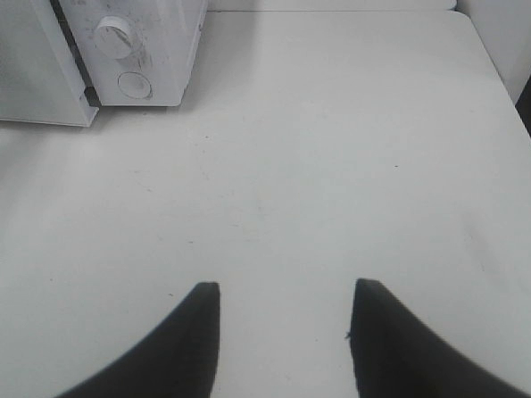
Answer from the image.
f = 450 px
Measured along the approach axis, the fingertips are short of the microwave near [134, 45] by 37.7 cm.
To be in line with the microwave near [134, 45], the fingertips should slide 14.3 cm left.
